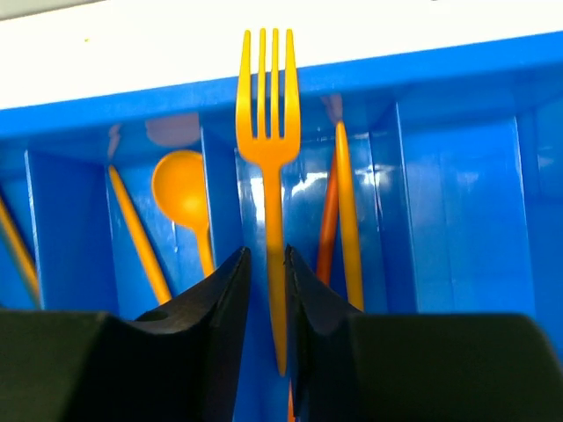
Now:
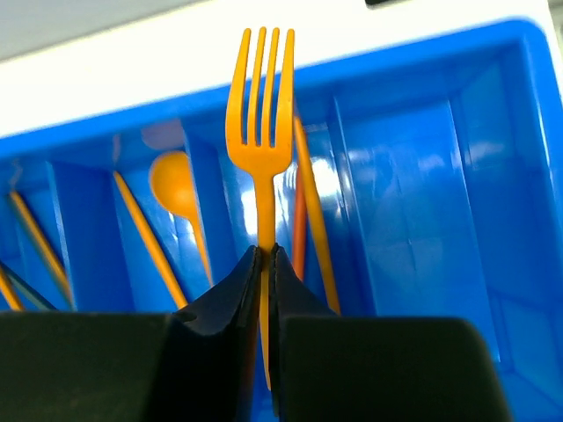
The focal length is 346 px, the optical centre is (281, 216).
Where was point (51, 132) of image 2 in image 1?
[29, 114]
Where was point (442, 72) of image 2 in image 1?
[533, 84]
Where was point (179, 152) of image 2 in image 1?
[193, 152]
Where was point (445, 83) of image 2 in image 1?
[526, 99]
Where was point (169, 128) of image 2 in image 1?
[182, 123]
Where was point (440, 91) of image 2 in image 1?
[513, 107]
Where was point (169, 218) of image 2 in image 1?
[170, 227]
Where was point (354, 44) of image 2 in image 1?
[407, 40]
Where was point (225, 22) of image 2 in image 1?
out of view
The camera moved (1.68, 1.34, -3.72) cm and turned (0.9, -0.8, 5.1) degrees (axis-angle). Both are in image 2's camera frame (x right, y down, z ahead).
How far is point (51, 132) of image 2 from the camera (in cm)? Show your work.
In image 1: (29, 114)
Lens distortion: small
With the camera's turn undone = (29, 114) rotated by (-0.9, 0.8, -5.1) degrees = (30, 143)
Disparity in x = 30 − 51 = -21 px
Pixels from centre = 30 − 281 = -251 px
Depth = (focal length × move right − pixels from centre × move ahead) / disparity = (346 × 1.68 − (-251) × (-3.72)) / (-21) = (581.28 − 933.72) / (-21) = -352.44 / (-21) = 16.8 cm
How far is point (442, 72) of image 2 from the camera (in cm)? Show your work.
In image 1: (533, 84)
Lens distortion: small
With the camera's turn undone = (533, 84) rotated by (-0.9, 0.8, -5.1) degrees = (526, 67)
Disparity in x = 526 − 442 = 84 px
Pixels from centre = 526 − 281 = 245 px
Depth = (focal length × move right − pixels from centre × move ahead) / disparity = (346 × 1.68 − 245 × (-3.72)) / 84 = (581.28 − (-911.4)) / 84 = 1492.68 / 84 = 17.8 cm
